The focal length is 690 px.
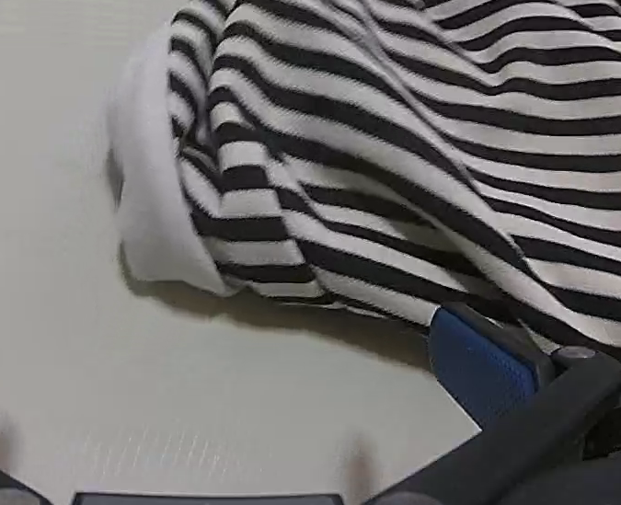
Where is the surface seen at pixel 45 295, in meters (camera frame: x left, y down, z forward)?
(0.097, 0.018, 0.241)

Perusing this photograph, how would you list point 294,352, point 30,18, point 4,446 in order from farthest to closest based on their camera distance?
point 30,18 → point 294,352 → point 4,446

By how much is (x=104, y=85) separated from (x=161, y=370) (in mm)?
141

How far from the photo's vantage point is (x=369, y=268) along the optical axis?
0.699 feet

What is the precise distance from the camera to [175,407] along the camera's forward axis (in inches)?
9.08

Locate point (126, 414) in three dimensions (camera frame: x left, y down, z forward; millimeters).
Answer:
(61, 57, 225)

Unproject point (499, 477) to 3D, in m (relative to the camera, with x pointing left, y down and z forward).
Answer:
(-0.022, 0.026, 0.073)

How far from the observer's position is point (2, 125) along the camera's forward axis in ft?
0.904

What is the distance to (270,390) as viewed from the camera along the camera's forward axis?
241 millimetres

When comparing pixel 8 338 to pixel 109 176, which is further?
pixel 109 176

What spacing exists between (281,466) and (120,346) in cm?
7.1

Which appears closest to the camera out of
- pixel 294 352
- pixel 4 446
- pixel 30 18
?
pixel 4 446

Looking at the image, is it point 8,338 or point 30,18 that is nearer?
point 8,338

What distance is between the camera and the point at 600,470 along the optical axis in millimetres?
71

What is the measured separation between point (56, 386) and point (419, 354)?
0.134m

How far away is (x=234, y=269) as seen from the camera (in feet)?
0.720

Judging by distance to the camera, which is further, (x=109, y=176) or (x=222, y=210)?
(x=109, y=176)

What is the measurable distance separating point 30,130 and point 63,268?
7.2cm

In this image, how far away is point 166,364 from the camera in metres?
0.238

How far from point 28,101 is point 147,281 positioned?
107 mm

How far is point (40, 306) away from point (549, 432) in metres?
0.202

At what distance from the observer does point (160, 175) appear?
208mm

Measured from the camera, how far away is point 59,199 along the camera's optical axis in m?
0.263
